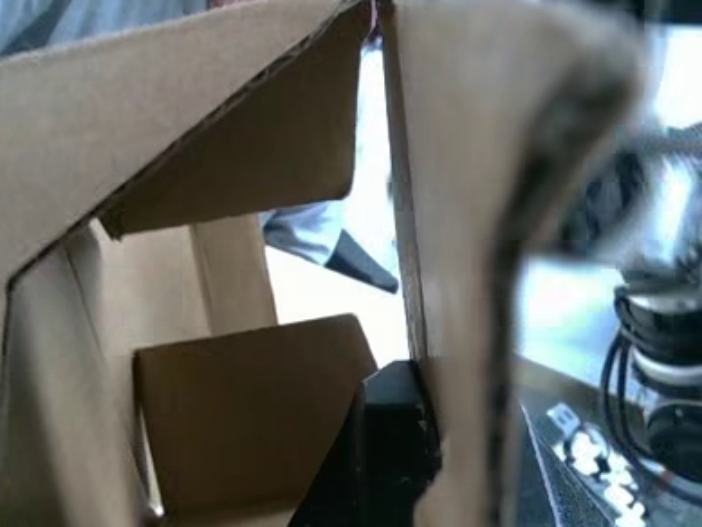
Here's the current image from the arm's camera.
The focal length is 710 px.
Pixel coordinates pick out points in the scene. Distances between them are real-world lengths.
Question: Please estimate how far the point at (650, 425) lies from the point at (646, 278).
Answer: Roughly 108 millimetres.

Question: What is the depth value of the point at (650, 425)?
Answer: Roughly 393 millimetres.

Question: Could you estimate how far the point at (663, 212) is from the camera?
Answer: Roughly 298 millimetres.

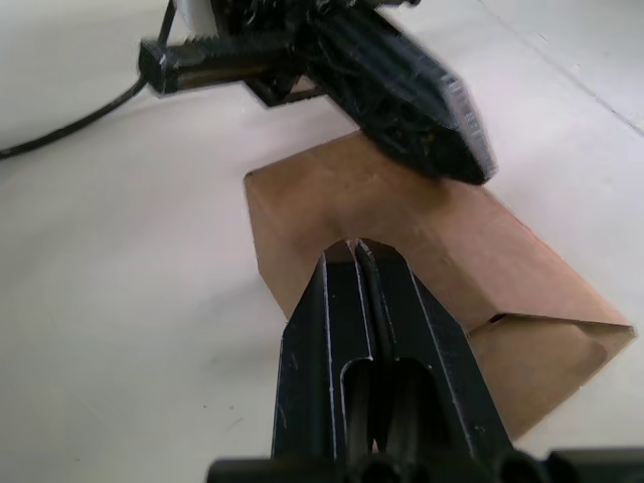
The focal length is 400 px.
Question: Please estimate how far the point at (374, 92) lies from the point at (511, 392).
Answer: Roughly 92 millimetres.

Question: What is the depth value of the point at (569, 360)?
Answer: Roughly 96 millimetres.

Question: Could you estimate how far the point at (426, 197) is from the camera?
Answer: Roughly 120 millimetres.

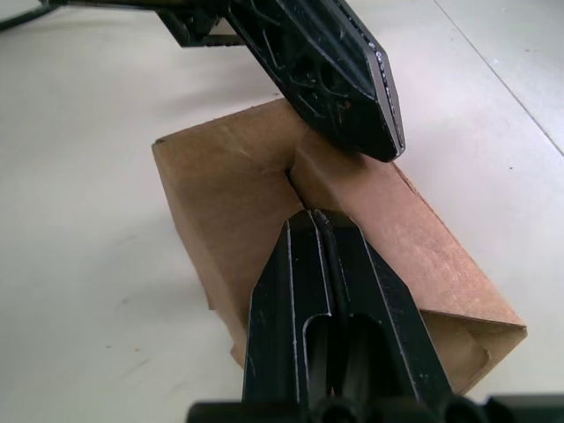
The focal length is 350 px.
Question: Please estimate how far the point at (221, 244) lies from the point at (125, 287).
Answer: Roughly 60 millimetres.

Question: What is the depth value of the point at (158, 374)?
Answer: Roughly 121 millimetres.

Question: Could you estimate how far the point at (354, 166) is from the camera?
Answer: Roughly 110 millimetres.

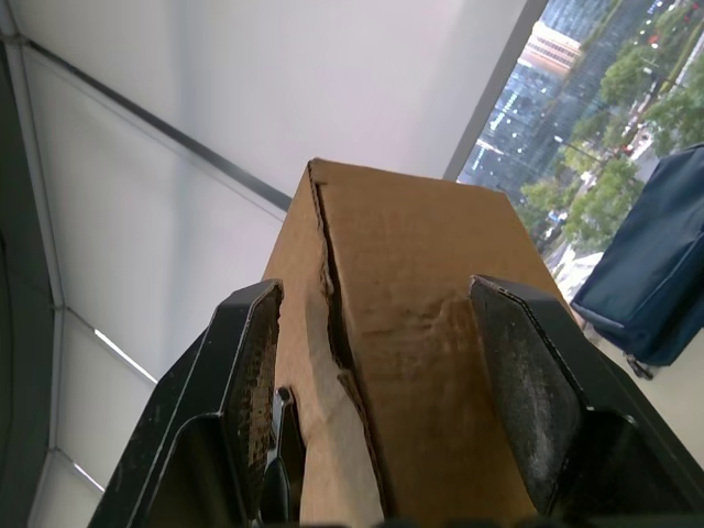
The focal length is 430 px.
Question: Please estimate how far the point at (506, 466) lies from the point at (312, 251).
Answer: Roughly 65 millimetres.

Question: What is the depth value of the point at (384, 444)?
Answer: Roughly 80 millimetres.

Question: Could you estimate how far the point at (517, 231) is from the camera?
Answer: Roughly 137 millimetres.

